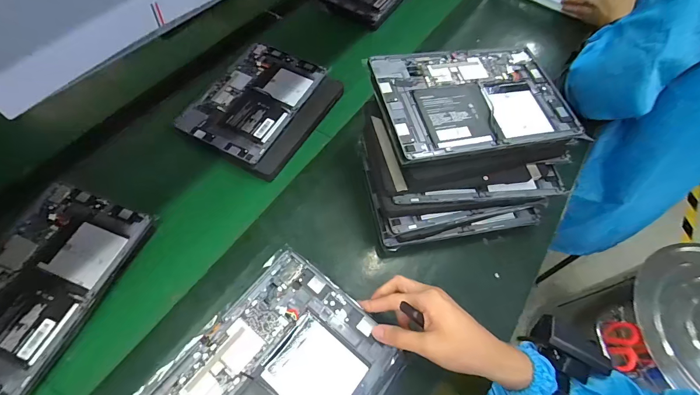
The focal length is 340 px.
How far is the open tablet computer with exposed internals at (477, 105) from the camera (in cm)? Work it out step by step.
Edges: (368, 59), (588, 138)
Actual span ≈ 31.2 cm
Span in pixels = √((588 - 368)² + (138 - 59)²) = 234 px
Distance from the camera = focal length × actual span / span in pixels = 340 × 31.2 / 234 = 45.3 cm
